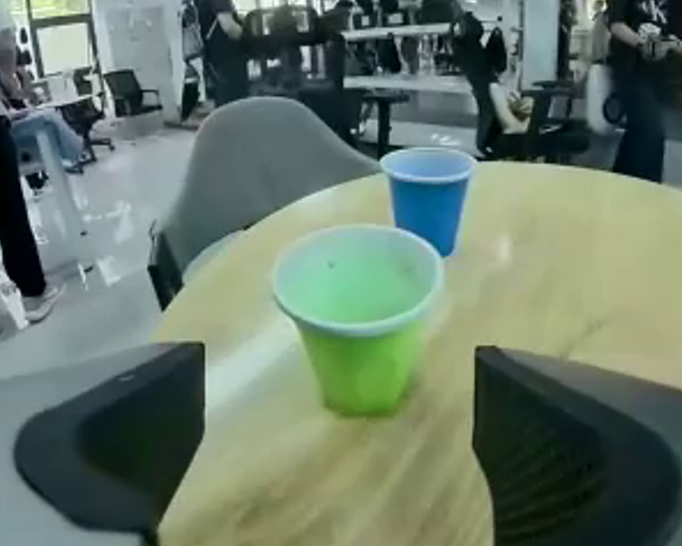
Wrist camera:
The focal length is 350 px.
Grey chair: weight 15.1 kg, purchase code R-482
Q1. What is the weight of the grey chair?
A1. 15.1 kg

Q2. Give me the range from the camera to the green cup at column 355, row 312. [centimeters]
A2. 19.4 cm

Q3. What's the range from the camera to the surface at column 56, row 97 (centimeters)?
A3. 268.9 cm

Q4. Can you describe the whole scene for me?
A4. Two cups, one green and one blue, stand on a round, light wood-coloured table, with the dark jaws of a gripper reaching in from the bottom corners. A grey chair is pulled up beside the table. Behind it is a busy indoor workspace with a pale, shiny floor, more chairs, shelves and a few people partly in view.

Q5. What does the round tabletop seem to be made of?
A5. It seems to be made of wood, or something with a wood-look finish.

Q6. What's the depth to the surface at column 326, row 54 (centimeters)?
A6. 122.9 cm

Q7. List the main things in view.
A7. Two cups, a round table, chairs, gripper jaws, shelves, people

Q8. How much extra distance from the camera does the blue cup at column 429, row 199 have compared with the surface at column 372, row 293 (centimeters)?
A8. 5.5 cm

